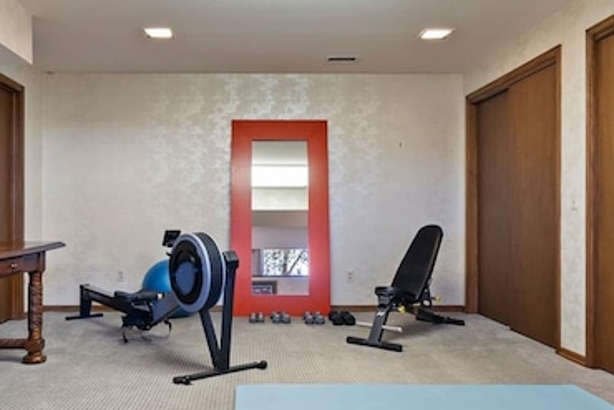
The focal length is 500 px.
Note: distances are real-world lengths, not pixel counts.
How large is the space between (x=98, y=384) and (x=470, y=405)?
214 centimetres

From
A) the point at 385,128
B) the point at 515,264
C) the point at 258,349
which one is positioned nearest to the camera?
the point at 258,349

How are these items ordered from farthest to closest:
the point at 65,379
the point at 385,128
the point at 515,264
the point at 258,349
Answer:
the point at 385,128 → the point at 515,264 → the point at 258,349 → the point at 65,379

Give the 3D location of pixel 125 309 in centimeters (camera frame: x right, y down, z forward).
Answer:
(-154, 88, 407)

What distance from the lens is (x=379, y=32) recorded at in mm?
4314

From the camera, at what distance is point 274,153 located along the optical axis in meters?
5.44

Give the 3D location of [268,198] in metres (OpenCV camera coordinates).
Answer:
(-0.44, -0.07, 5.38)

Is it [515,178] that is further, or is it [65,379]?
[515,178]

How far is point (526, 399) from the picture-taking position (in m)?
2.90

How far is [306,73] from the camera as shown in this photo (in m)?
5.51

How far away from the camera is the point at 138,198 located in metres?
5.26

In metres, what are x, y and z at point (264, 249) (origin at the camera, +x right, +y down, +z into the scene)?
(-0.47, 0.48, 5.34)

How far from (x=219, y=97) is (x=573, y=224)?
3.49 meters

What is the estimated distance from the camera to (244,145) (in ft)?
17.6

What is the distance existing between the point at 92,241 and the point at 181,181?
1157 millimetres

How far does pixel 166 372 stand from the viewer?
10.5ft

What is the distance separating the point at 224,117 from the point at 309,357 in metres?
2.84

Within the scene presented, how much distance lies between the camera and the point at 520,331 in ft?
15.3

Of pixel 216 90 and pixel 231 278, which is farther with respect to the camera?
pixel 216 90

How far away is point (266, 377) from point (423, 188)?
3.18 m

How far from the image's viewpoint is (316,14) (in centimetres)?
384

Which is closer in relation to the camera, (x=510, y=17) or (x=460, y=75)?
(x=510, y=17)

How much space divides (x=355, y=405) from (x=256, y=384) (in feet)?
2.15
